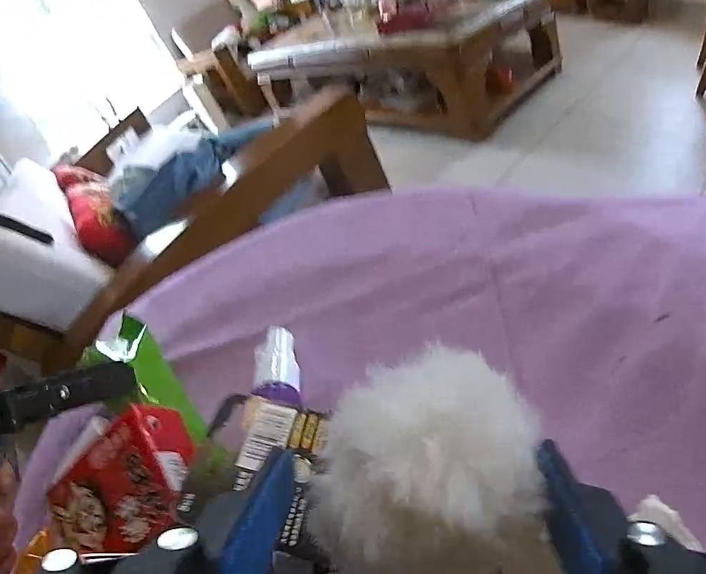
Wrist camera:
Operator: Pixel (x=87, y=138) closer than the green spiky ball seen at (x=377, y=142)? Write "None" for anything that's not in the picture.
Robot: None
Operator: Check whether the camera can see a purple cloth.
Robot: yes
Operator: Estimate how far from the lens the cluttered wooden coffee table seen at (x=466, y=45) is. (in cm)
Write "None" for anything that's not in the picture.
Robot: 127.0 centimeters
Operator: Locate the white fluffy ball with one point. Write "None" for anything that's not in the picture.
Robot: (x=430, y=464)
